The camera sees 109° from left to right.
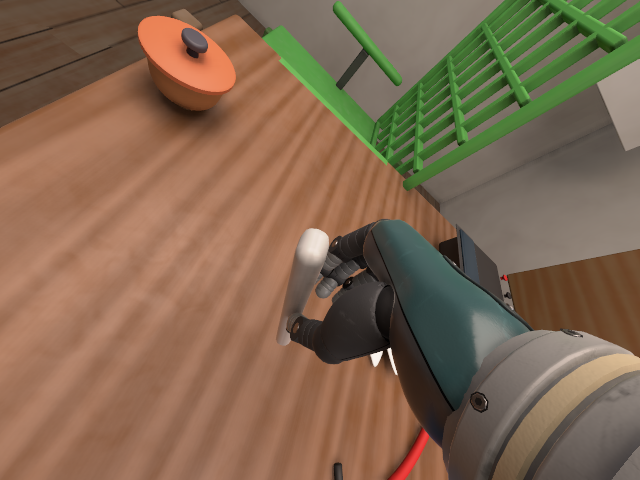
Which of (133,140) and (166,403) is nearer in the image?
(166,403)

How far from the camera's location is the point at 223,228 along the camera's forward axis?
13.75 inches

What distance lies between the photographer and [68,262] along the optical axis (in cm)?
24.0

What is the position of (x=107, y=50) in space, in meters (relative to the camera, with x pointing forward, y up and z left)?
(1.081, 0.885, 0.992)

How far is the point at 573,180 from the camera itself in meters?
1.793

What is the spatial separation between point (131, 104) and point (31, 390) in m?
0.351

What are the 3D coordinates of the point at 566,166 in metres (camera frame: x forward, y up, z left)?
(1.890, 0.600, -2.011)

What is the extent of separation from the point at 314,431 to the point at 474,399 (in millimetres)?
361

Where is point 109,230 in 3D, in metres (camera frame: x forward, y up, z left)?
(0.268, 0.011, 0.244)

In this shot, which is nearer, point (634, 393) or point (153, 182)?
point (634, 393)

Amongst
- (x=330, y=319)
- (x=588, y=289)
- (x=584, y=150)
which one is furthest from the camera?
(x=584, y=150)

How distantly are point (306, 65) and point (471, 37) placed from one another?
2.363 feet

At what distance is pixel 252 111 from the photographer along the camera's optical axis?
0.468 m

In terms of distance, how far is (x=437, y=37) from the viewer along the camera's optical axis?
168.1cm

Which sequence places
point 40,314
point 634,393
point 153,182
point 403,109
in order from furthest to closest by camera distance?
point 403,109 > point 153,182 > point 40,314 > point 634,393

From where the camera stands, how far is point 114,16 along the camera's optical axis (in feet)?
3.804

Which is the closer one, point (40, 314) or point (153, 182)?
point (40, 314)

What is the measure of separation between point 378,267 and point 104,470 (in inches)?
12.20

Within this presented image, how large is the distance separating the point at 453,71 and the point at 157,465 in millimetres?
1317

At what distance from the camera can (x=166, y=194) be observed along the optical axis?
318 millimetres

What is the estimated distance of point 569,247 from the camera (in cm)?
158.7

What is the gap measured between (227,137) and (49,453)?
0.425m

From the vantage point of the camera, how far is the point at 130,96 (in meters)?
0.335
